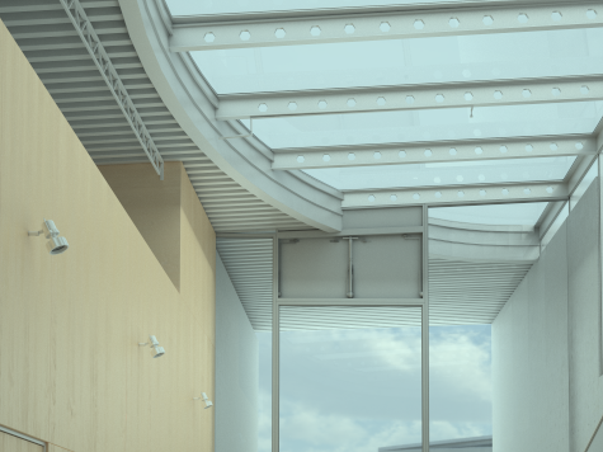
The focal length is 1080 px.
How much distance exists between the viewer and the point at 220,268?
48.4ft

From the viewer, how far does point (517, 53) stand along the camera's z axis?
36.1 feet

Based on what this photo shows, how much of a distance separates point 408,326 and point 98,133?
16.9ft

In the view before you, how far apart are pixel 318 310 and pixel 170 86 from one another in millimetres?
5233

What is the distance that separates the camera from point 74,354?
710cm

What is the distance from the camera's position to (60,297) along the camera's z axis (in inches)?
270

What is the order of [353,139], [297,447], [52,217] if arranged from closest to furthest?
[52,217]
[353,139]
[297,447]

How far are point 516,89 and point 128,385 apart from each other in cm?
531

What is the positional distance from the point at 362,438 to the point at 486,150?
12.9 feet

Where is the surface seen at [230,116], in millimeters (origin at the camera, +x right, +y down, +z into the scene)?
(-705, -1054, 11642)

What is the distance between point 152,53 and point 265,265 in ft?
18.8

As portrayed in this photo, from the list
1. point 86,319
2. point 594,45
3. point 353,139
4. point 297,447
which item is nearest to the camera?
point 86,319

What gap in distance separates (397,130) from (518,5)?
3.06m

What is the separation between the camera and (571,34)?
34.9 feet

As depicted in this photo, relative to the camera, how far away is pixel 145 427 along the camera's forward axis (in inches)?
369

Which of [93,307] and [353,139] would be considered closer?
[93,307]

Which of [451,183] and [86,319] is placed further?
[451,183]

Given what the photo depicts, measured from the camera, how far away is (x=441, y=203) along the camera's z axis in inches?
585

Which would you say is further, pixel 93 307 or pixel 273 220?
pixel 273 220

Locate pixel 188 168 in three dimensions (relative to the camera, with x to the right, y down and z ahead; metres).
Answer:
(-1.22, -0.58, 12.37)

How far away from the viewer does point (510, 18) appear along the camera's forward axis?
393 inches

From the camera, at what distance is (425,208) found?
14.8 metres

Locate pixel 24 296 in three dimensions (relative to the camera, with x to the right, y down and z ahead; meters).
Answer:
(-1.51, 0.40, 6.12)
